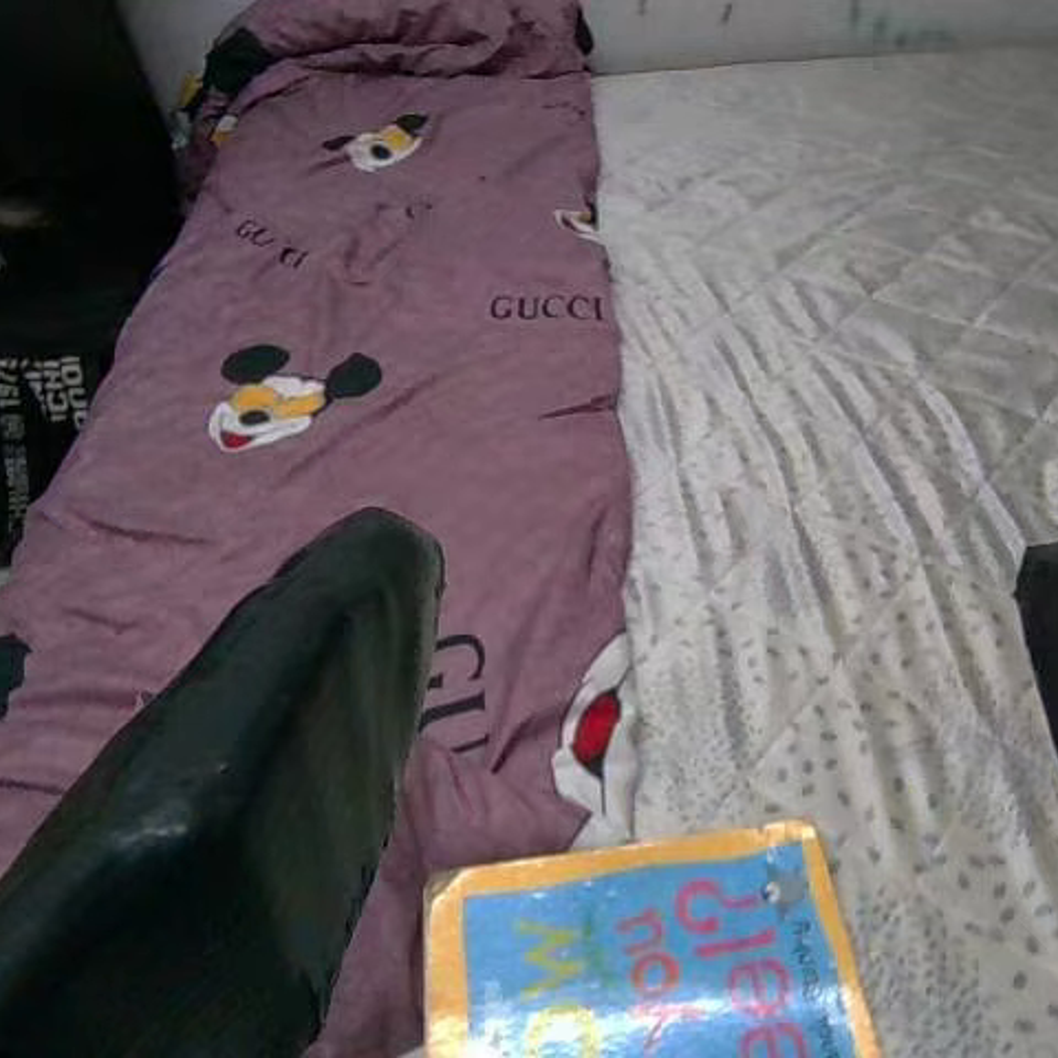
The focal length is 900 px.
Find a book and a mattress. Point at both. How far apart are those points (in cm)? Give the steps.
Book: at (688, 946), depth: about 39.4 cm
Mattress: at (957, 309), depth: about 78.4 cm
Gap in the image plane: about 44.6 cm
Depth gap = 78.4 - 39.4 = 39.0 cm
Straight-line distance = sqrt(gap in the image plane^2 + depth gap^2) = sqrt(44.6^2 + 39.0^2) = 59.2 cm
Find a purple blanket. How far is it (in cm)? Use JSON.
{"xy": [375, 318], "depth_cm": 77.3}
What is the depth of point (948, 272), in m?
0.831
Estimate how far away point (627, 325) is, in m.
0.784
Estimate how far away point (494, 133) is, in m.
1.021
